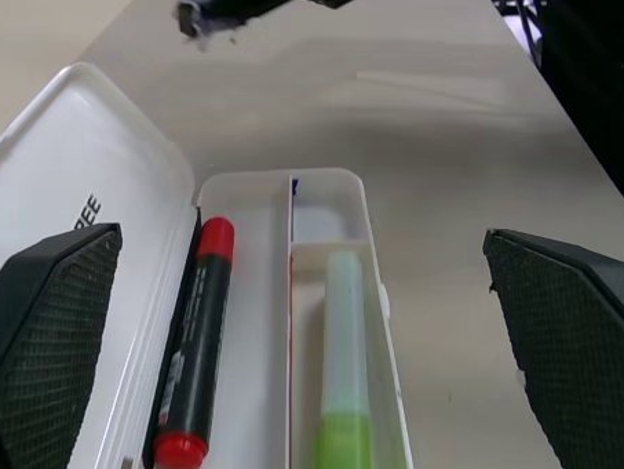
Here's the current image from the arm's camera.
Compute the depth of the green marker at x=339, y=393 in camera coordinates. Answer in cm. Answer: 18.1 centimeters
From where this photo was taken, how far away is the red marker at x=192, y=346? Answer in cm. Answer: 19.7 centimeters
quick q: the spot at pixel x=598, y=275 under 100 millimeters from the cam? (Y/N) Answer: Y
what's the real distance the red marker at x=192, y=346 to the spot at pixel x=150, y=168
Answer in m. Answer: 0.086 meters
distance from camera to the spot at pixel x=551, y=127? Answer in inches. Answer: 13.4 inches
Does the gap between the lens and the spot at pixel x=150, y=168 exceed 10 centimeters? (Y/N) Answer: Y
